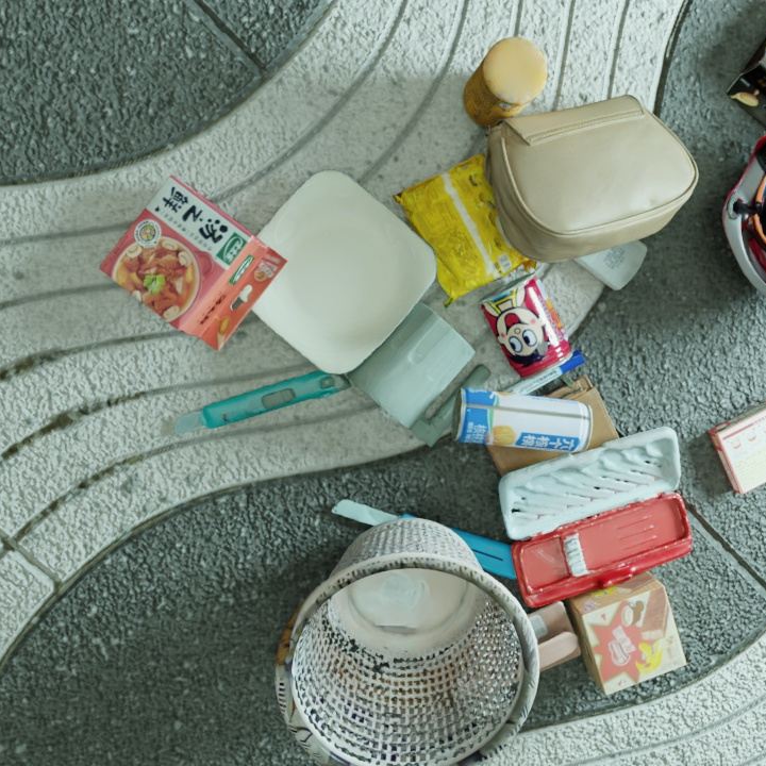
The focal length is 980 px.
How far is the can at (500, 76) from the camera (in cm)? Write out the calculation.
Endpoints: (534, 43), (478, 125)
Real size ≈ 9.4 cm
Size in pixels = √((534 − 478)² + (125 − 43)²) = 99 px
Depth = focal length × real size ÷ size in pixels = 980 × 9.4 ÷ 99 = 93.1 cm
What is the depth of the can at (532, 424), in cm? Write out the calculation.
Endpoints: (458, 413), (592, 428)
Real size ≈ 13.4 cm
Size in pixels = √((592 − 458)² + (428 − 413)²) = 135 px
Depth = focal length × real size ÷ size in pixels = 980 × 13.4 ÷ 135 = 97.3 cm
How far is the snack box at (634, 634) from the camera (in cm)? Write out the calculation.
Endpoints: (610, 586), (644, 681)
Real size ≈ 10.7 cm
Size in pixels = √((644 − 610)² + (681 − 586)²) = 101 px
Depth = focal length × real size ÷ size in pixels = 980 × 10.7 ÷ 101 = 103.8 cm
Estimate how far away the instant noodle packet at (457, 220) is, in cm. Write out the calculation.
Endpoints: (438, 174), (490, 283)
Real size ≈ 12.2 cm
Size in pixels = √((490 − 438)² + (283 − 174)²) = 121 px
Depth = focal length × real size ÷ size in pixels = 980 × 12.2 ÷ 121 = 98.8 cm
